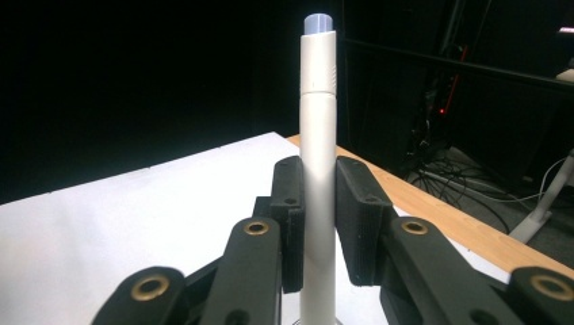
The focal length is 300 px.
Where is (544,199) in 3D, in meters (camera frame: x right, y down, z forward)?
(1.189, 0.173, 1.345)

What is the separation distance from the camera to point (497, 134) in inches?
62.34

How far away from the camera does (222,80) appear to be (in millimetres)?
720

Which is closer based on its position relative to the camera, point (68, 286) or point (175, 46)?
point (68, 286)

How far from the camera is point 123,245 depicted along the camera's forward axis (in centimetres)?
33.2

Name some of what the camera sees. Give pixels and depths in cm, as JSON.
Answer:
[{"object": "white marker pen", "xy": [318, 136], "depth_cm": 8.6}]

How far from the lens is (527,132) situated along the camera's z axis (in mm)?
1439

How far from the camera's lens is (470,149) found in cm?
175.5

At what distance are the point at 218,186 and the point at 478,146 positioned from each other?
1755 mm

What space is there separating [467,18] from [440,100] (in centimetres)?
47.6

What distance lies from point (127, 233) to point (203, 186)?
0.124 m

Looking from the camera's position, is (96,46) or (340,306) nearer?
(340,306)

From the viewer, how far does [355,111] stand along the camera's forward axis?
1.595 meters

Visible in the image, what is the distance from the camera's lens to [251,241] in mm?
61

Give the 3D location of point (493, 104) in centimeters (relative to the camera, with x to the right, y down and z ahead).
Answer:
(112.4, -31.2, 158.8)

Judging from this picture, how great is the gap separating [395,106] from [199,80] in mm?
1214

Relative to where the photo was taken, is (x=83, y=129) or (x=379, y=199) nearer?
(x=379, y=199)

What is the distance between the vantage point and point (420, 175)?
183.0cm
